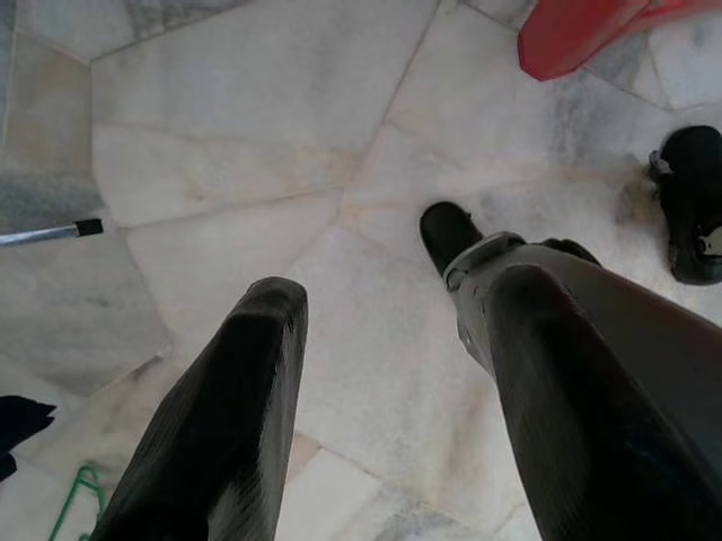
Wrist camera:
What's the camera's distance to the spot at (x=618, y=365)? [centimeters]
Around 6.6cm.
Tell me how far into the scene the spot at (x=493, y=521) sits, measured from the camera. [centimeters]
Around 68.4cm.
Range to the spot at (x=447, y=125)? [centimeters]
Around 60.1cm.
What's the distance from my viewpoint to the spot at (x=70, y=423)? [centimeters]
Around 74.9cm.
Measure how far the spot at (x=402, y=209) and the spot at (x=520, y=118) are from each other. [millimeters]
Around 191mm.
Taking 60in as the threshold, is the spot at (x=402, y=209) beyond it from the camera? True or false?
False.
